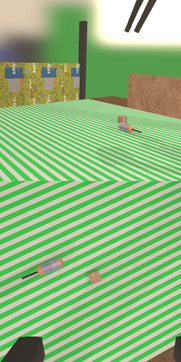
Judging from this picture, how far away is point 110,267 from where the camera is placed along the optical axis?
37.1 centimetres

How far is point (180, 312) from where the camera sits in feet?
1.242

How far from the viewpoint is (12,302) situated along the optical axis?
37.1cm

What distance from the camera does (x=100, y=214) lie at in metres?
0.366

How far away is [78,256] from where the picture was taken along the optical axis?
1.211 ft

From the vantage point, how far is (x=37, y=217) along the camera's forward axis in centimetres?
36.4

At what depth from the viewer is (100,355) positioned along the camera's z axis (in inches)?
14.93

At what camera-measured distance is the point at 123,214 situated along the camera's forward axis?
0.367 m
